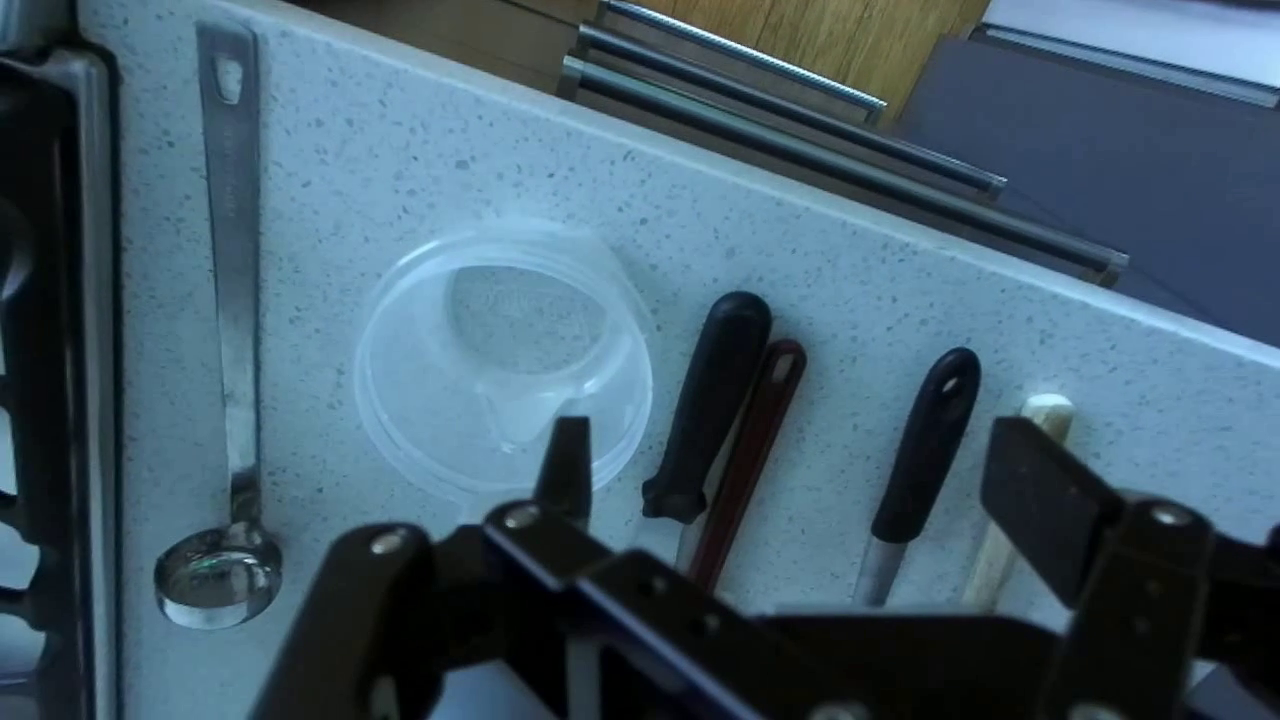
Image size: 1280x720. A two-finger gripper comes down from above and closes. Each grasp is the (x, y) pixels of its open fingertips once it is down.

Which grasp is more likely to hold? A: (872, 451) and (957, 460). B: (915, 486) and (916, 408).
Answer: A

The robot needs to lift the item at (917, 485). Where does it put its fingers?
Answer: [[866, 466], [954, 471]]

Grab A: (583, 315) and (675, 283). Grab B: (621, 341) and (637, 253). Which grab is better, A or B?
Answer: A

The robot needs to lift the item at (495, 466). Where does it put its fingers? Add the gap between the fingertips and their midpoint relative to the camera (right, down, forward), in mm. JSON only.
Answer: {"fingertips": [[330, 287], [442, 333]], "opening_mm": 45, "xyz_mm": [-101, -20, 286]}

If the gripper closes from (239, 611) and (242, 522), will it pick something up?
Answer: Yes

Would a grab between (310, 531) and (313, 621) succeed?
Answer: No

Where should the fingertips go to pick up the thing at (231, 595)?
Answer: [[194, 512], [265, 617]]

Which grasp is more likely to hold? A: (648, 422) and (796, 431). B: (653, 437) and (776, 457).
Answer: B

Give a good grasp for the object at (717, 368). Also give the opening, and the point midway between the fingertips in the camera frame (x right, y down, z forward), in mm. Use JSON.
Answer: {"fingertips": [[652, 428], [779, 451]], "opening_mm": 65, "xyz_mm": [35, 39, 364]}

